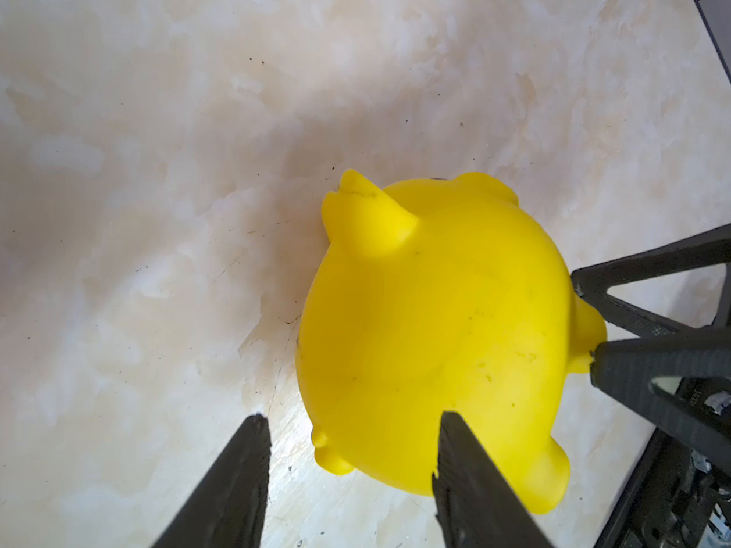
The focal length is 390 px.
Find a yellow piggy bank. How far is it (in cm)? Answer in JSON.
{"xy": [446, 318], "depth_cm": 12.2}
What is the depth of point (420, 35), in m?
0.231
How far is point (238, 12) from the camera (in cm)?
19.0
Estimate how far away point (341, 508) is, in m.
0.207
